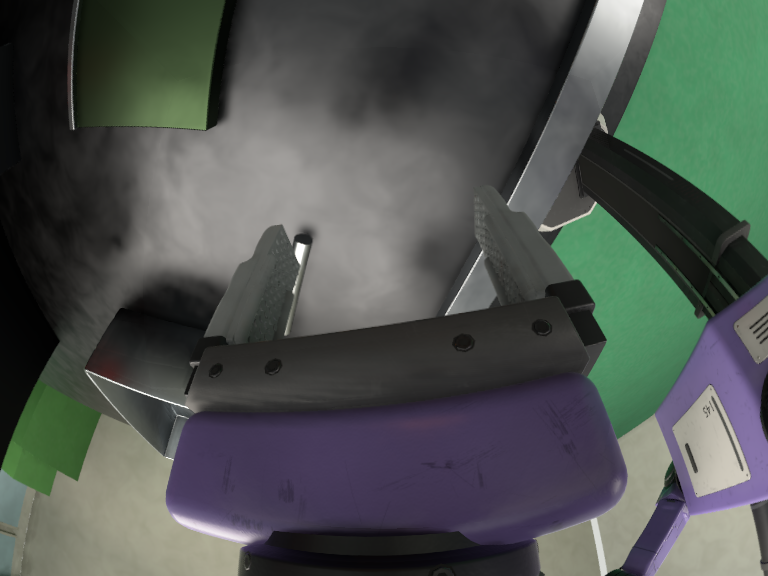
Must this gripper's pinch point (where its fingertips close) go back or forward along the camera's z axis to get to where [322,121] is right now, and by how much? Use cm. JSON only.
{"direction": "forward", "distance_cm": 8.2}

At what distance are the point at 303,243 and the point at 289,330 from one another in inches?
5.52

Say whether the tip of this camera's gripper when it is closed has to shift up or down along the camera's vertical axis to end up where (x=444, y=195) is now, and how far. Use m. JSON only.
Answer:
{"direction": "up", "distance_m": 0.059}

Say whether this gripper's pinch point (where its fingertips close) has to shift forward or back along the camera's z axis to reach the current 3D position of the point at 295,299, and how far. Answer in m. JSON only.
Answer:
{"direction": "forward", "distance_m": 0.196}

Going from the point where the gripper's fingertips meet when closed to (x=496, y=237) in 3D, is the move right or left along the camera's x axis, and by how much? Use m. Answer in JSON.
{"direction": "right", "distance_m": 0.043}

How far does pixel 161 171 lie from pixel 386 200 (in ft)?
0.794

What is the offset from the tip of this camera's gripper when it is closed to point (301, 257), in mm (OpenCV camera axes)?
(-82, -1, 154)

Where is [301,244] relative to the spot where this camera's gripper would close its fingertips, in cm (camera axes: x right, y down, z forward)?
(-8.0, -1.3, 14.3)

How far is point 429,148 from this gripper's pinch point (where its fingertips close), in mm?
145

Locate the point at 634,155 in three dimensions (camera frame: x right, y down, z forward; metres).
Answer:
(0.612, -0.324, 0.522)

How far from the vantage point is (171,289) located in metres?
0.353

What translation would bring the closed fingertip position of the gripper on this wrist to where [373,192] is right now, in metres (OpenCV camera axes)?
(-0.008, -0.060, 0.130)

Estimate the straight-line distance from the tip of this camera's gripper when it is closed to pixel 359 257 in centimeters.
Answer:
18.2

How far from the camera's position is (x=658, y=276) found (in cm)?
144.1

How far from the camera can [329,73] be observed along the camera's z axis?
8.06 inches

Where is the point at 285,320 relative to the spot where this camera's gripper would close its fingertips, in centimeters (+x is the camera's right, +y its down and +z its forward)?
(-4.1, 4.4, -2.2)

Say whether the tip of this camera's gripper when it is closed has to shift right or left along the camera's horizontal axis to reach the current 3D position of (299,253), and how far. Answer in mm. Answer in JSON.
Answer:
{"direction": "left", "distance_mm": 83}

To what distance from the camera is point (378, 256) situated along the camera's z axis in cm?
33.0

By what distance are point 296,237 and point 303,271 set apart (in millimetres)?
40

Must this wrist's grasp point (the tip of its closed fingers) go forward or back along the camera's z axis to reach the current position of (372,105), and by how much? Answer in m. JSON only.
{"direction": "forward", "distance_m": 0.075}
